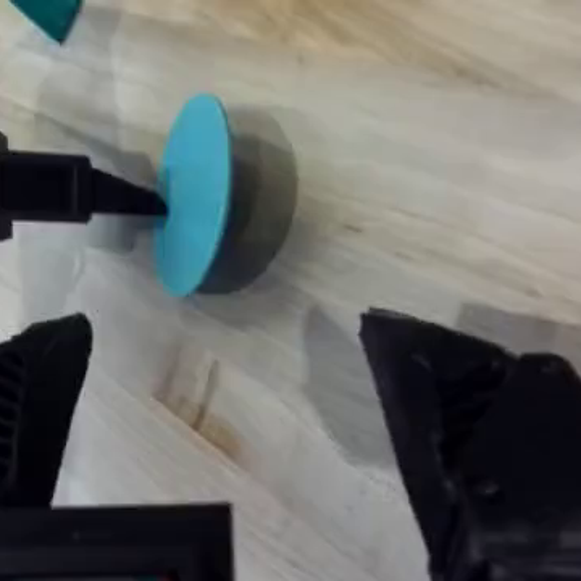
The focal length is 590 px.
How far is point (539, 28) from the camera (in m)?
0.253
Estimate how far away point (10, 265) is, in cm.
49.0
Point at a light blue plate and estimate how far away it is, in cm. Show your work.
Location: (194, 183)
Edges: (189, 293), (200, 95)
Apparent size = √((200 − 189)² + (293 − 95)²) = 198 px
Physical size ≈ 11.0 cm
Depth = focal length × physical size ÷ apparent size = 590 × 11.0 ÷ 198 = 32.8 cm
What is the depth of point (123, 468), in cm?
38.6
